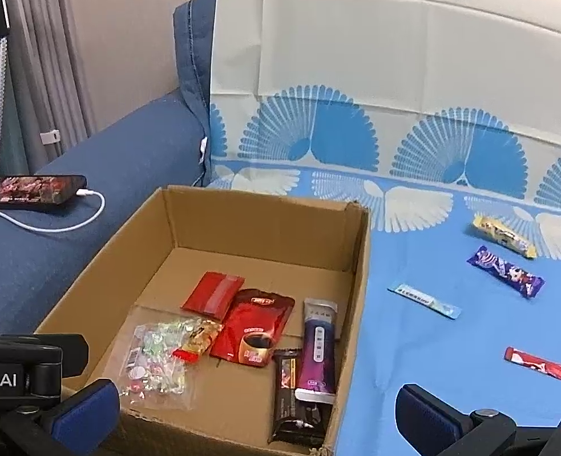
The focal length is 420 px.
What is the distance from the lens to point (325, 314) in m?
0.490

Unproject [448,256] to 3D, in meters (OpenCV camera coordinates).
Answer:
(0.267, 0.040, 0.641)

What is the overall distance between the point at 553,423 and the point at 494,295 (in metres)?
0.221

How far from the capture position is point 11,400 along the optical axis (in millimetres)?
97

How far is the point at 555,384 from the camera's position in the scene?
41.9 cm

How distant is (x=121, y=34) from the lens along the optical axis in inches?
40.38

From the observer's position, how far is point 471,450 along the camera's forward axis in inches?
2.76

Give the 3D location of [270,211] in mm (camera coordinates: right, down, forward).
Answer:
(-13, -22, 558)

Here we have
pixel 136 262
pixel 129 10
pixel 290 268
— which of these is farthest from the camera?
pixel 129 10

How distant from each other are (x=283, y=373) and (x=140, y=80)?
0.958 m

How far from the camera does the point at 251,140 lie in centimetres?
84.8

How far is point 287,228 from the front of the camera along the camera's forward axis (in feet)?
1.855

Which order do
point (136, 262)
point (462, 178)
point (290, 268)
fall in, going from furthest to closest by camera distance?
1. point (462, 178)
2. point (290, 268)
3. point (136, 262)

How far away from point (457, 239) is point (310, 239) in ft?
0.923

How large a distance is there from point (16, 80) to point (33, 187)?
507 millimetres

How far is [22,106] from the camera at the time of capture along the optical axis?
33.89 inches

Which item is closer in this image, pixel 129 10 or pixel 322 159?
pixel 322 159

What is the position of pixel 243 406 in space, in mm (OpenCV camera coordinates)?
(-36, 177, 399)

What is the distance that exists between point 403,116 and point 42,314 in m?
0.678

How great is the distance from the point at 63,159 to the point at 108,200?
148 mm

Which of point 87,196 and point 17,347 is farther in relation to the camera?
point 87,196

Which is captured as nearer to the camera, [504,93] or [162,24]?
[504,93]

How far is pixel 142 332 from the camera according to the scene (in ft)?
1.553
